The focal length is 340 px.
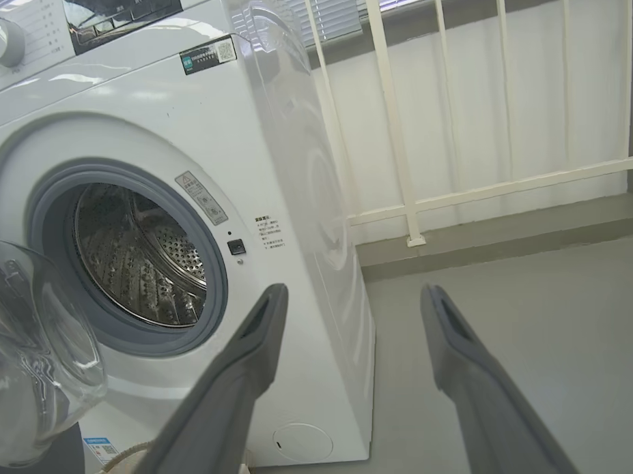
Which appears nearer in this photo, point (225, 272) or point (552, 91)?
point (225, 272)

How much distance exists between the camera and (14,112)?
465mm

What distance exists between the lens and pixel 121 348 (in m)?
0.58

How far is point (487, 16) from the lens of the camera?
38.28 inches

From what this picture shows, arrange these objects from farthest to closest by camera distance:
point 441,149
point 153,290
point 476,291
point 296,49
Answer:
1. point 441,149
2. point 476,291
3. point 153,290
4. point 296,49

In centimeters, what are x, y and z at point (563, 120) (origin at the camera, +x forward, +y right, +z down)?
(101.7, 79.4, -37.6)

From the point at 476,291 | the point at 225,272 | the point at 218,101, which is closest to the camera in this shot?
the point at 218,101

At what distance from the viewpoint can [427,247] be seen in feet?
3.88

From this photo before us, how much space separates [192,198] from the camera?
457mm

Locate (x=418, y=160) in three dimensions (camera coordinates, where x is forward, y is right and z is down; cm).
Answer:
(116.9, 36.0, -26.7)

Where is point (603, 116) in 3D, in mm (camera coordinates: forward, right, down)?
(981, 908, -383)

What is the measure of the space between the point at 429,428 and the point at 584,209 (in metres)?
0.99

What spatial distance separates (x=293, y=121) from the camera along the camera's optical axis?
0.52 metres

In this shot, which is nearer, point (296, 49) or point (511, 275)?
point (296, 49)

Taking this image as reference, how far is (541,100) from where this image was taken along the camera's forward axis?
39.87 inches

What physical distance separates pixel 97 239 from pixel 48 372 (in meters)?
0.30

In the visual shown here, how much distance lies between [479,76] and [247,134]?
957 mm

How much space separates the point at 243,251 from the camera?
1.545 ft

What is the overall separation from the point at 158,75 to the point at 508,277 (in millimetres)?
1025

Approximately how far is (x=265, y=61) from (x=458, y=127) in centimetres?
86.2

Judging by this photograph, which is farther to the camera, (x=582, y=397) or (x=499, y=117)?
(x=499, y=117)

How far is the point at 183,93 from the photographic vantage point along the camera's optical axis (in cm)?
40.3

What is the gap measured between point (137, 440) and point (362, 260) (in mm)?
807
